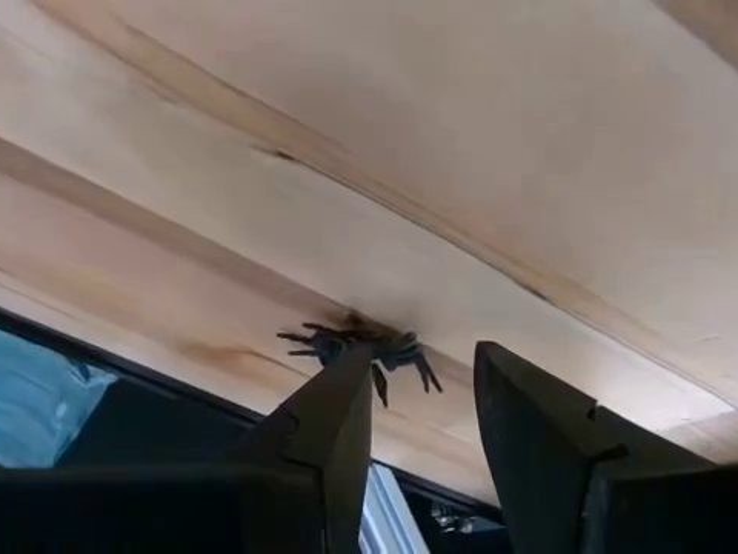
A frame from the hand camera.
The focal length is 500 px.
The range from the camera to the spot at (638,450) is 6.1 cm.
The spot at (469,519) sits 23.0 cm from the camera.
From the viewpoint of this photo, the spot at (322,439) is 6.4 cm away.
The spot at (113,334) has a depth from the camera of 17.1 cm.
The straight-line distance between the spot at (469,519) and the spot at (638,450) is 19.3 cm.
